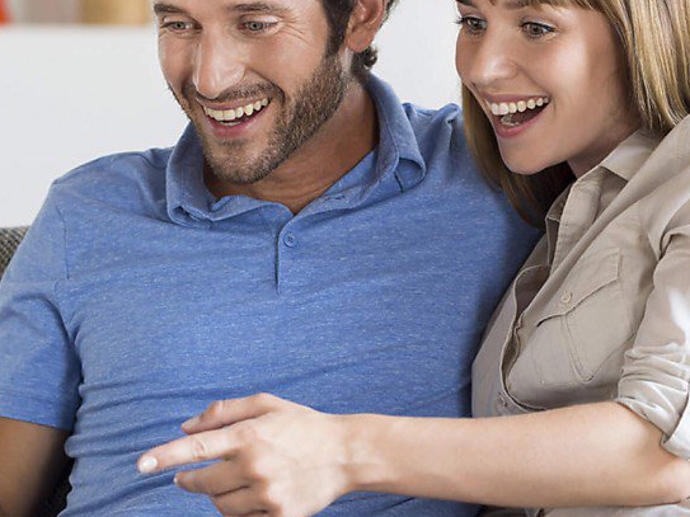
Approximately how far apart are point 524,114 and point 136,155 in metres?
0.47

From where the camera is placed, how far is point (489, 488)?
4.36 ft

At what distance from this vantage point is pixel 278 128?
1.74 m

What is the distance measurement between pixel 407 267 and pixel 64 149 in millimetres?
1934

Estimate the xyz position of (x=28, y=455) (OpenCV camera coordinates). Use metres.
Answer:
(-0.33, 0.21, 1.71)

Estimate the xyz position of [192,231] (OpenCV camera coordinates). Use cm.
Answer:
(-16, -3, 172)

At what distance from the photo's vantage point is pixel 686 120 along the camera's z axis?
147 cm

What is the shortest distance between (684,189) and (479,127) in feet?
1.10

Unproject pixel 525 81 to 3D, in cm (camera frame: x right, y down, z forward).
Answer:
(17, -17, 158)

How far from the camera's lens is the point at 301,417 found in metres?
1.25

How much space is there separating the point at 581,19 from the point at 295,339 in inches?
16.5

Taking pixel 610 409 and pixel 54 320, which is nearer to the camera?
pixel 610 409

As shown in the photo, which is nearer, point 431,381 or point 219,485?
point 219,485

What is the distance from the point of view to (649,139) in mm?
1547

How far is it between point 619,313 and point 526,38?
11.6 inches

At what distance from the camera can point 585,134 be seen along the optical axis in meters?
1.58

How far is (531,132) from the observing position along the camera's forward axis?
1.58 meters

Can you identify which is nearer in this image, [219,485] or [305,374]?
[219,485]

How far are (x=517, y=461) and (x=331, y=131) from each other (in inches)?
23.2

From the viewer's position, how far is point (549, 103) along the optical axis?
1.57m

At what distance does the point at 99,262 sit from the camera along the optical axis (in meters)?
1.72
